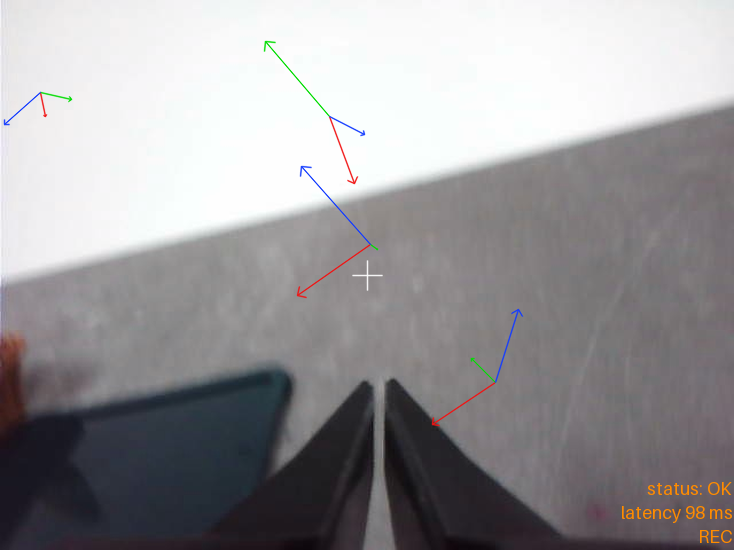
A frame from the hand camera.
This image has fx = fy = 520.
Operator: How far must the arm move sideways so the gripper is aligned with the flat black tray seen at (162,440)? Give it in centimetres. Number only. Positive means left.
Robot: 16.4
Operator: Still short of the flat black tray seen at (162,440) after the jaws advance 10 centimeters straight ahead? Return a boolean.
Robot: True
